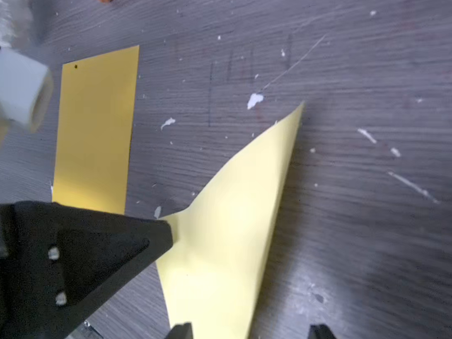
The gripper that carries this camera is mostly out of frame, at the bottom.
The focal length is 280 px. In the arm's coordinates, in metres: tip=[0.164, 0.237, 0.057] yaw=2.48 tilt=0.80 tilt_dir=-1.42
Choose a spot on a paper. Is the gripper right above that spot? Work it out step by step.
Paper: at (215, 260)
Where the gripper would land: (316, 297)
Error right in the image ≈ -0.060 m
Error up in the image ≈ 0.010 m
Image right, in the arm's axes = (cos(yaw), sin(yaw)) = (cos(2.48), sin(2.48)) = (-0.789, 0.614)
Image up, in the arm's axes = (-sin(yaw), cos(yaw)) = (-0.614, -0.789)
Move = error right × image right + error up × image up = -0.060 × (-0.789, 0.614) + 0.010 × (-0.614, -0.789) = (0.041, -0.045) m
New position = tip + move = (0.164, 0.237) + (0.041, -0.045) = (0.205, 0.192) m
Length of the move = √(0.041² + (-0.045)²) = 0.061 m
Lined up (within 0.02 m)? 0.061 ≥ 0.02, so no
